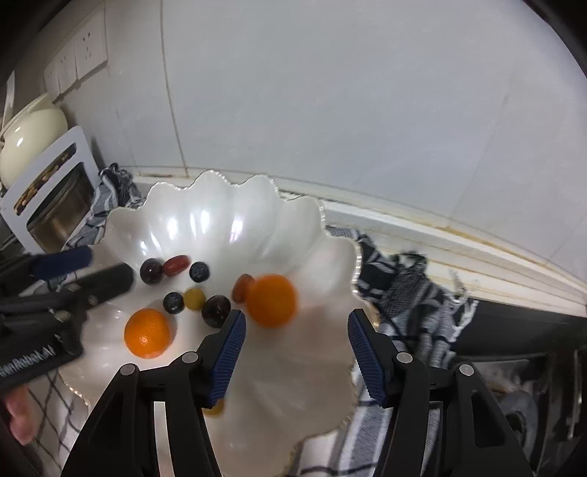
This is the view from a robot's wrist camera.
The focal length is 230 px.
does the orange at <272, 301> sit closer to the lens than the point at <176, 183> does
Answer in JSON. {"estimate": true}
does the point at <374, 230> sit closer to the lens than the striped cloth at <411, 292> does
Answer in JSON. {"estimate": false}
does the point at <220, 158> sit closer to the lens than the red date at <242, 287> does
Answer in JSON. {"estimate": false}
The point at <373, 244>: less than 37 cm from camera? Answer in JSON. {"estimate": true}
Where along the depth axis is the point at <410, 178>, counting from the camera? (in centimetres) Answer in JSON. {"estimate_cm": 20.4}
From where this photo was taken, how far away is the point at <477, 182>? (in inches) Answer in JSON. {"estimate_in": 7.0}
